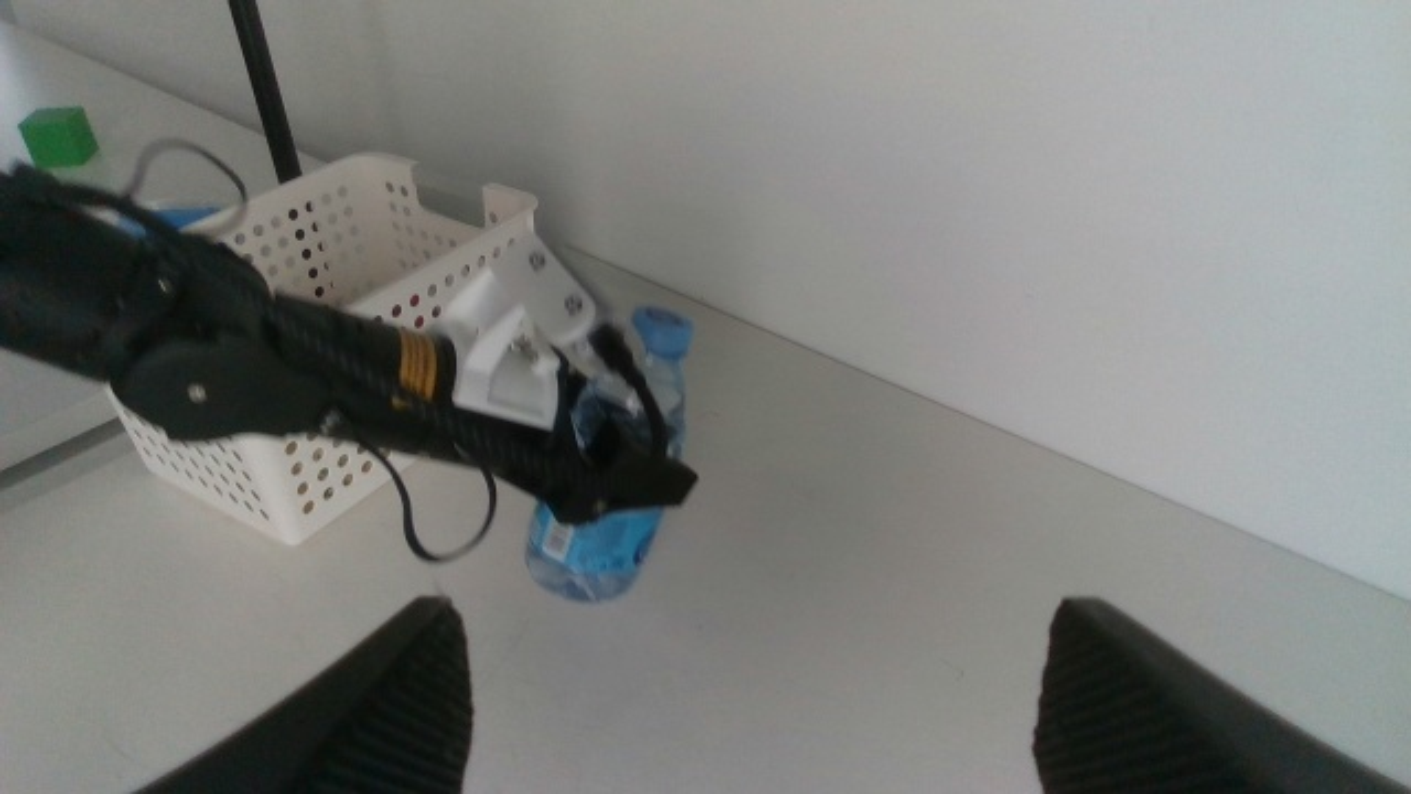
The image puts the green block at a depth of 106.0 cm.
